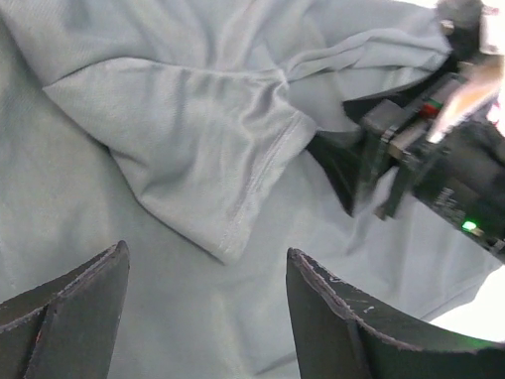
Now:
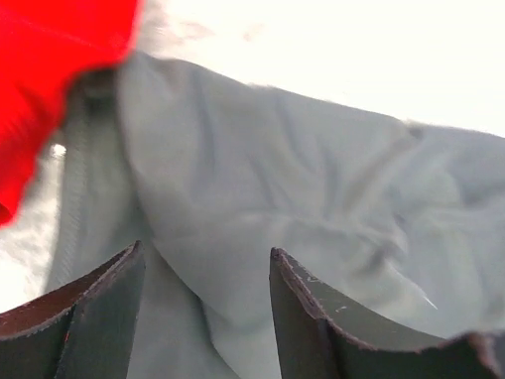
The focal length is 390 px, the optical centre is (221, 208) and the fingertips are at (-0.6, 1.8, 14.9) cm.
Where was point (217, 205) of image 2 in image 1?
[100, 51]
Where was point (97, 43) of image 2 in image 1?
out of view
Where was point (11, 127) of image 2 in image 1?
out of view
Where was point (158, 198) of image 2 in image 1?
[37, 42]
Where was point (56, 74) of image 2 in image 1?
out of view
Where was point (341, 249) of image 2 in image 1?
[233, 95]
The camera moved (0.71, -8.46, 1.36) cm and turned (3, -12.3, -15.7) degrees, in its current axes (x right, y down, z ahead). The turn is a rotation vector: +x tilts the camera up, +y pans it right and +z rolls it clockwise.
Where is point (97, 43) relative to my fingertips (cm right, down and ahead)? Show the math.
Same point in image 1: out of view, so can't triangulate
Estimated depth ≈ 15.9 cm
Right of the camera = (x - centre x) × depth / focal length = (97 - 221) × 15.9 / 390 = -5.1 cm
Down from the camera = (y - centre y) × depth / focal length = (43 - 208) × 15.9 / 390 = -6.7 cm
From the fingertips = (right, down, depth) - fingertips = (-5.1, -6.7, 15.9) - (-0.6, 1.8, 14.9) = (-4.5, -8.5, 1.0) cm
Between the fingers? no
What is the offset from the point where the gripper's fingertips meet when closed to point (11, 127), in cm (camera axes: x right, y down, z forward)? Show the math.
Same point in image 1: out of view, so can't triangulate
Estimated depth ≈ 13.6 cm
Right of the camera = (x - centre x) × depth / focal length = (11 - 221) × 13.6 / 390 = -7.3 cm
Down from the camera = (y - centre y) × depth / focal length = (127 - 208) × 13.6 / 390 = -2.8 cm
From the fingertips = (right, down, depth) - fingertips = (-7.3, -2.8, 13.6) - (-0.6, 1.8, 14.9) = (-6.7, -4.6, -1.3) cm
Between the fingers? no
